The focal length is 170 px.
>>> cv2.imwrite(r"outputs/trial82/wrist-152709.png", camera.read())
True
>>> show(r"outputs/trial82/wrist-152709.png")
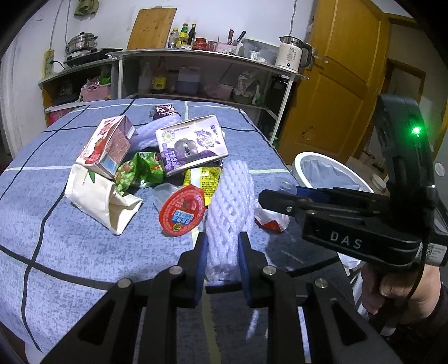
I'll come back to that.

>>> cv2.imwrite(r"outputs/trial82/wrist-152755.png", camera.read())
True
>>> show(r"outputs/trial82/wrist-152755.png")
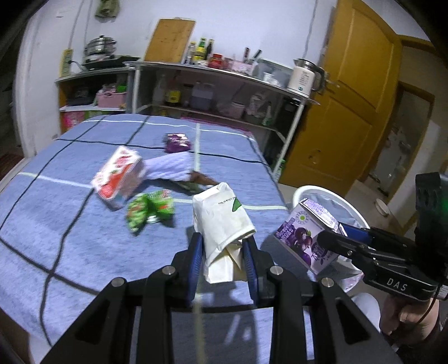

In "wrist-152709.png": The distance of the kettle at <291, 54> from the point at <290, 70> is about 10 centimetres.
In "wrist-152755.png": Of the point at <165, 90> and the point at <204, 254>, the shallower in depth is the point at <204, 254>.
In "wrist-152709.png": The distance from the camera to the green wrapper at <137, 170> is 16 centimetres.
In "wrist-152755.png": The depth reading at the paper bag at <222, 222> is 12 centimetres.
